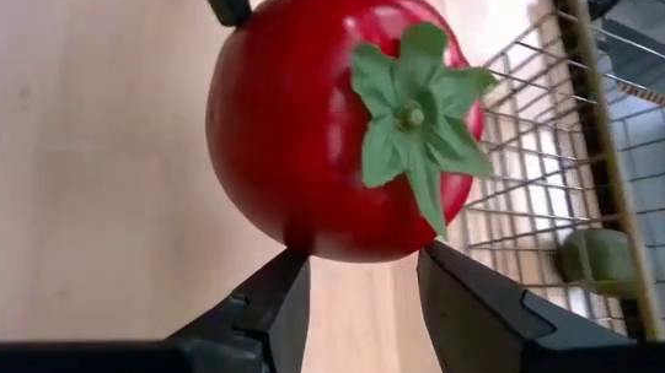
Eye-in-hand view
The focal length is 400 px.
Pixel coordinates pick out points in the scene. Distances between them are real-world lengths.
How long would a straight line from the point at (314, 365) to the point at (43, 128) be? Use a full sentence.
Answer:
Between the point at (314, 365) and the point at (43, 128), the distance is 18.3 cm.
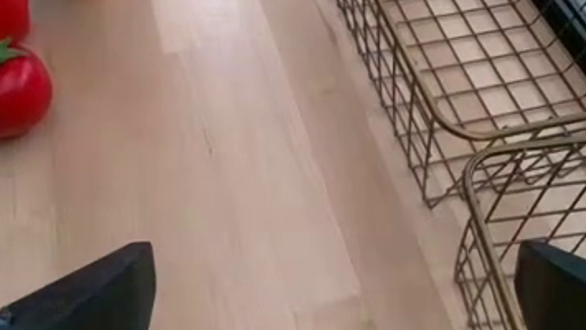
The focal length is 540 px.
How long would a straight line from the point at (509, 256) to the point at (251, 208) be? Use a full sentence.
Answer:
Between the point at (509, 256) and the point at (251, 208), the distance is 18.1 cm.
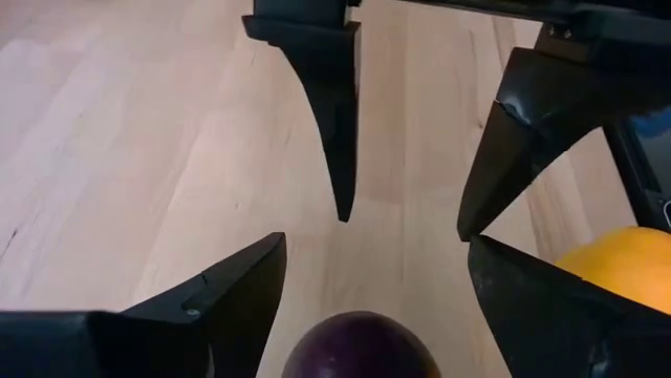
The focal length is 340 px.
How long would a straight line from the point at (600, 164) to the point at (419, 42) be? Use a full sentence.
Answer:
Between the point at (600, 164) and the point at (419, 42), the distance is 18.9 cm.
